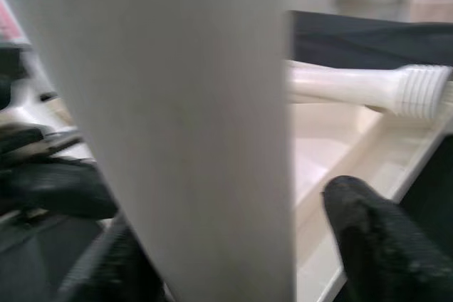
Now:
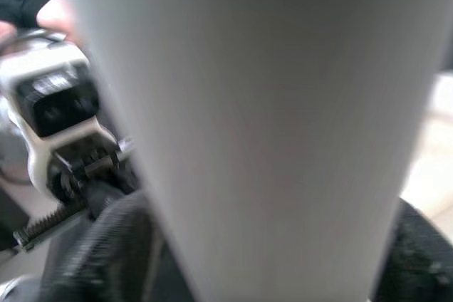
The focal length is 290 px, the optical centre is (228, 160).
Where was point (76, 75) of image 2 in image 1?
out of view
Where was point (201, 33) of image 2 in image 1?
out of view
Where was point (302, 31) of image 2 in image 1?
out of view
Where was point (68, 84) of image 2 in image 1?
out of view
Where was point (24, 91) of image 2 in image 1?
out of view
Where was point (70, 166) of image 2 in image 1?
out of view
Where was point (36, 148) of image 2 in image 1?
out of view
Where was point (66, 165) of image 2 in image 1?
out of view
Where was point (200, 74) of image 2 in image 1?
out of view
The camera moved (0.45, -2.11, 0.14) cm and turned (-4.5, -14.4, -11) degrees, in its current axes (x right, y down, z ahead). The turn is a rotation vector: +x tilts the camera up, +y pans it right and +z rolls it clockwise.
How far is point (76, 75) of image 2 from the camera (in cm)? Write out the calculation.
Match in image 1: out of view, so can't triangulate
Depth by eye ≈ 16.1 cm
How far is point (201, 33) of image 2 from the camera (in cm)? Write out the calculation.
Match in image 1: out of view, so can't triangulate
Depth by eye ≈ 4.1 cm
